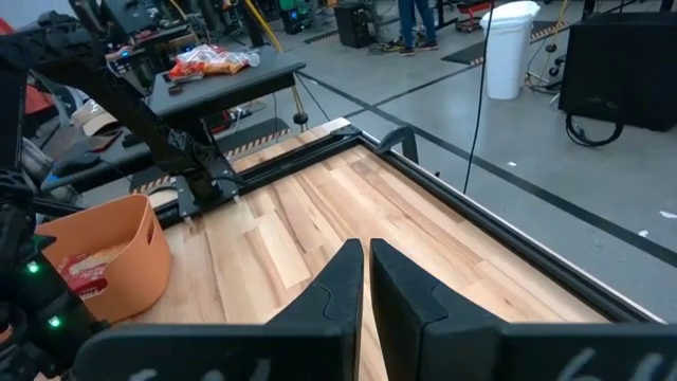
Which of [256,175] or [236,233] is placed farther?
[256,175]

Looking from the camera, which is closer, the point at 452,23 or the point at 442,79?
the point at 442,79

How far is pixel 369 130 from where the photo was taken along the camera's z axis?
287.9 centimetres

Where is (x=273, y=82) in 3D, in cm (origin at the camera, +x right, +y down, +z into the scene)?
(-18.5, -33.0, 101.7)

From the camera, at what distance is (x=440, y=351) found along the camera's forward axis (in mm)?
52

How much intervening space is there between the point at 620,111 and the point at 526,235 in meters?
2.19

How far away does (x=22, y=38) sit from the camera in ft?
1.22

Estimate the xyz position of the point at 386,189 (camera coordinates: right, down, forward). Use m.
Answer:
(0.097, -0.005, 0.654)

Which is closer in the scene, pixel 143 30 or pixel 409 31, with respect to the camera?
pixel 143 30

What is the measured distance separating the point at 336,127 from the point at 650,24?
6.653 ft

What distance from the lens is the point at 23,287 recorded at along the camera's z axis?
0.33 meters

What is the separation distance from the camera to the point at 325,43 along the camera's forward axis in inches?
232.86

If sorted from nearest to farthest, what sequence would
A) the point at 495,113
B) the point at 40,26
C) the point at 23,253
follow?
the point at 23,253 < the point at 40,26 < the point at 495,113

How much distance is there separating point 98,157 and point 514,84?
2865mm

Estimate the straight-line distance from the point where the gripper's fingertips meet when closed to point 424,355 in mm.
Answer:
52

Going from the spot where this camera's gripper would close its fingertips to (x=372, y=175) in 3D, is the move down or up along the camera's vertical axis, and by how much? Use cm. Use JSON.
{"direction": "up", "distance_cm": 5.5}

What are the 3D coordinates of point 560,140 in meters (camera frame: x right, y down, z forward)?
(1.436, -0.336, 2.165)

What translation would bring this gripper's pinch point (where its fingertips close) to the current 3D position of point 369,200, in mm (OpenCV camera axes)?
(53, -4, 529)

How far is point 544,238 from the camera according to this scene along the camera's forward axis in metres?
1.56

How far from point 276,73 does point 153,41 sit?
3.18 m

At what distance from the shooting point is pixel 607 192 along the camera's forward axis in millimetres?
1711

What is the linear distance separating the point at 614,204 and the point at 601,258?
385mm

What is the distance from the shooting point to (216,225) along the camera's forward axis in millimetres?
680

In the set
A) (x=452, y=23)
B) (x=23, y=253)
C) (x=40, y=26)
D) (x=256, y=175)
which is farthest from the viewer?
(x=452, y=23)

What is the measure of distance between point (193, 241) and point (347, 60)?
4597mm

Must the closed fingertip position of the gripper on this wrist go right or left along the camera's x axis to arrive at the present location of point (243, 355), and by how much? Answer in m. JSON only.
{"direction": "left", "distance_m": 0.020}

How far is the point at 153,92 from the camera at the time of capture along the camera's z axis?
1088 mm
